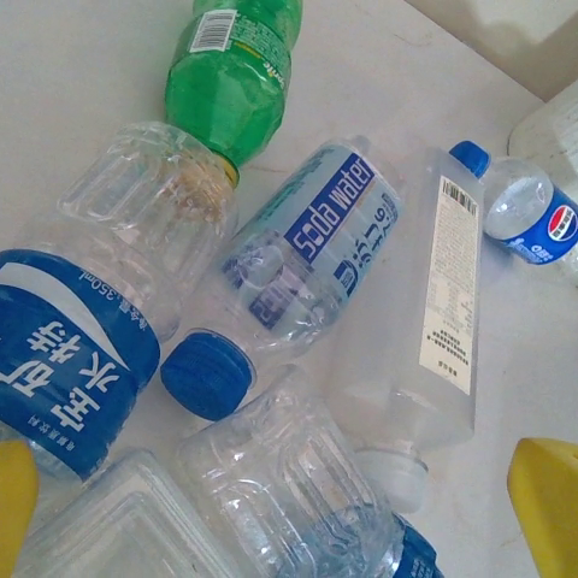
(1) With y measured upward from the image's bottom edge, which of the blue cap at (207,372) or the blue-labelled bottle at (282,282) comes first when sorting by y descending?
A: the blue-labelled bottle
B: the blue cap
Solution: A: the blue-labelled bottle
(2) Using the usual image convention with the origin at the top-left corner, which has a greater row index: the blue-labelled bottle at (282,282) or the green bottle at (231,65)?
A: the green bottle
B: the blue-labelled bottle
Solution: B: the blue-labelled bottle
